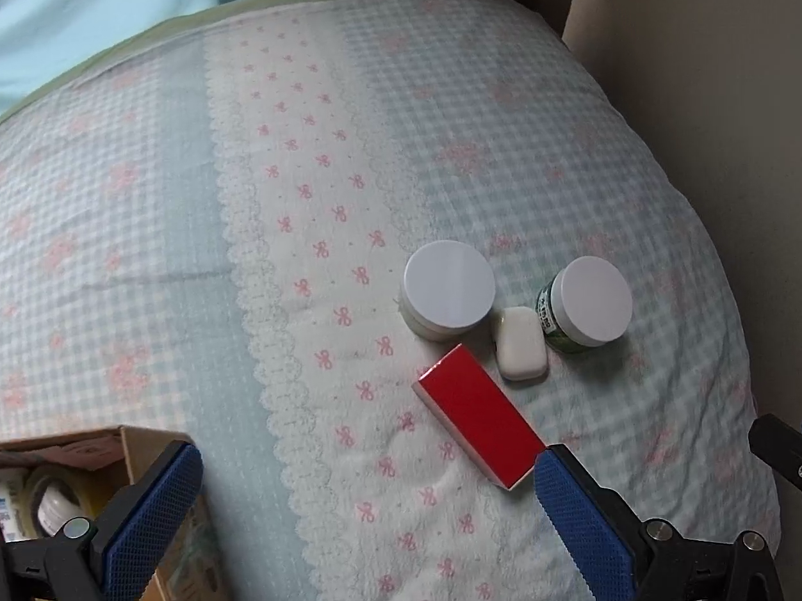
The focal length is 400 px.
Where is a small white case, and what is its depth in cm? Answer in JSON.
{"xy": [522, 344], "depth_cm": 29.5}
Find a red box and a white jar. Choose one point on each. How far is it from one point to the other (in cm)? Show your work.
Red box: at (477, 425), depth ≈ 26.0 cm
White jar: at (448, 291), depth ≈ 27.9 cm
Gap across the image ≈ 9.5 cm
Depth gap = 27.9 - 26.0 = 1.9 cm
Total distance = √(gap across the image² + depth gap²) = √(9.5² + 1.9²) = 9.7 cm
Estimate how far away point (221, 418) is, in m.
0.295
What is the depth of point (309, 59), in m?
0.390
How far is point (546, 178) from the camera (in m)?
0.349
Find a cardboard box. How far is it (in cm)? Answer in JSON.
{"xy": [196, 592], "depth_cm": 20.2}
